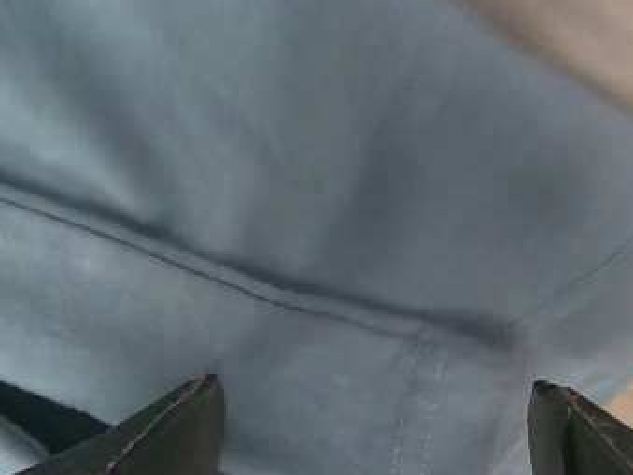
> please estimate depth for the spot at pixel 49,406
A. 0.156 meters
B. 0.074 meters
A.
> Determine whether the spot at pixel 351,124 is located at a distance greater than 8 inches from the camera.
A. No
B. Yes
A.
